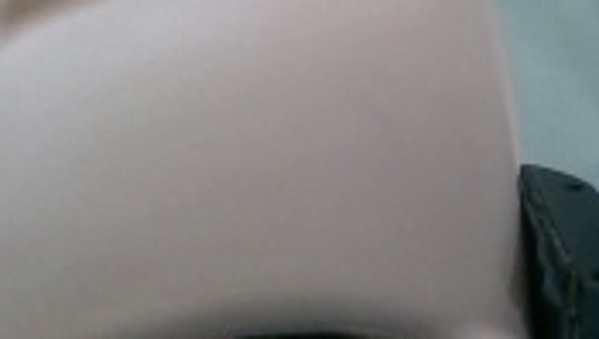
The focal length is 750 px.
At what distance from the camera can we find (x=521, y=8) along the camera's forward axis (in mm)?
229

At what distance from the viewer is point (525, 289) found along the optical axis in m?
0.093

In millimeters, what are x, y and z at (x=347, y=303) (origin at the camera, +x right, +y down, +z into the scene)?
(5, 15, 80)

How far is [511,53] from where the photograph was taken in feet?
0.717

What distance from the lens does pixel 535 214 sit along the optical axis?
0.098m

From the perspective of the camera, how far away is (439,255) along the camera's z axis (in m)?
0.090

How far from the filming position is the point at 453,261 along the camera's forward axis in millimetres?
90

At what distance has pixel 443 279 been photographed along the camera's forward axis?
86 millimetres

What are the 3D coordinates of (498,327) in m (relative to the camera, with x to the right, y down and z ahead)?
(0.023, 0.018, 0.083)

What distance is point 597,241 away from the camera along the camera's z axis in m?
0.085

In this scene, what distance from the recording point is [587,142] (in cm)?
20.0
